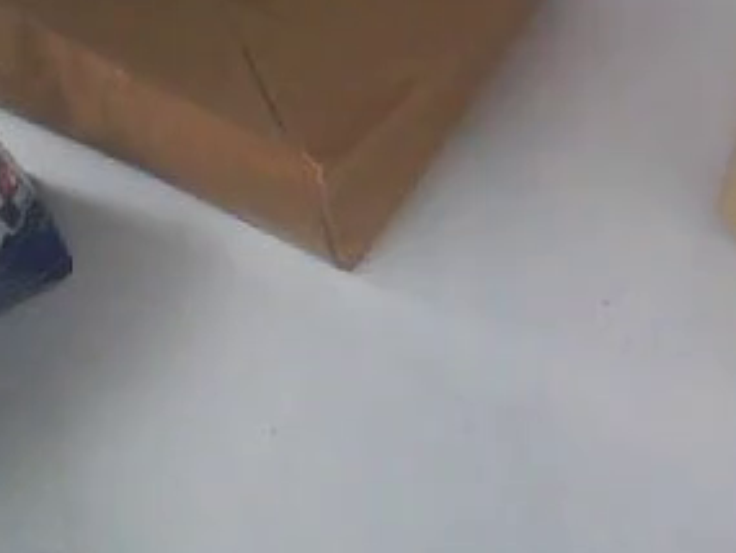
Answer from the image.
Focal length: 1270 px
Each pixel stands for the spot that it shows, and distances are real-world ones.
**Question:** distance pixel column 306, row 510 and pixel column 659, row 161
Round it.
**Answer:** 16 cm

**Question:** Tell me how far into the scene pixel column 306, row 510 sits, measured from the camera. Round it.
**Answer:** 38 cm

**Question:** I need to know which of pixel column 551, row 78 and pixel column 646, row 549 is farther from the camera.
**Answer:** pixel column 551, row 78

